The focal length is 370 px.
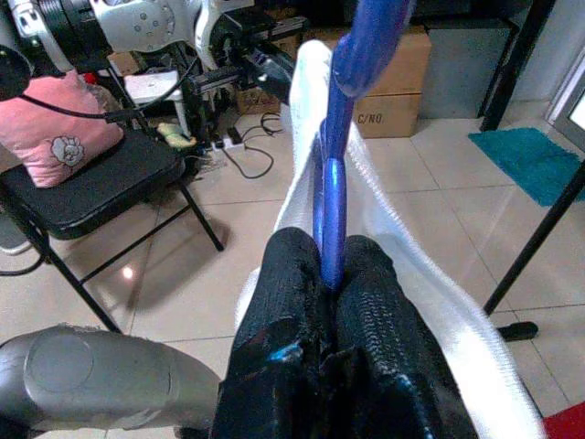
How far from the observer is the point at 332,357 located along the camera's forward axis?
0.197 feet

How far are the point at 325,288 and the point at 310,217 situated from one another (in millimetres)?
40

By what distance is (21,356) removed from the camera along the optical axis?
12.26 inches

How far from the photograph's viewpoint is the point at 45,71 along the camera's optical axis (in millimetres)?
321

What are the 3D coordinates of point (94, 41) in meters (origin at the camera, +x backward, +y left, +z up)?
(-0.313, 0.169, 0.150)

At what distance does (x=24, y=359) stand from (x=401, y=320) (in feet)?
1.193

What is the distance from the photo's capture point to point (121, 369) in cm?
35.7

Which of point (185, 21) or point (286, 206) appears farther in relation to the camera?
point (185, 21)

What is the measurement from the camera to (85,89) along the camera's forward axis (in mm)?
1003

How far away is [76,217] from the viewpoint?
35.20 inches

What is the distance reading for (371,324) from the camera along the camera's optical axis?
6.2cm

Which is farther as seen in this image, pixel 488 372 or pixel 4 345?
pixel 4 345

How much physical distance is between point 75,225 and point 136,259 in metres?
0.389

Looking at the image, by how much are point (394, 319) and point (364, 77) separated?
0.043 m

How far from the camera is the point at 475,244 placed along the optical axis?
3.903 feet

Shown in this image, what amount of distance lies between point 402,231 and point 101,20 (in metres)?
0.319

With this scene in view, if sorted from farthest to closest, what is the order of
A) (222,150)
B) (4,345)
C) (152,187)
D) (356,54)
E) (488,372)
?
1. (222,150)
2. (152,187)
3. (4,345)
4. (488,372)
5. (356,54)

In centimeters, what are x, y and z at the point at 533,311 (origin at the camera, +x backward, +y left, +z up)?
(-102.9, -68.4, -27.0)

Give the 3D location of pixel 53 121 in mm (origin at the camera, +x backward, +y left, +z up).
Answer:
(-935, 611, 243)

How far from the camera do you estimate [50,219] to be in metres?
0.893

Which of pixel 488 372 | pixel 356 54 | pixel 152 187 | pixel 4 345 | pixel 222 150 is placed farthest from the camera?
pixel 222 150

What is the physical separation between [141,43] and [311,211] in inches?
11.82
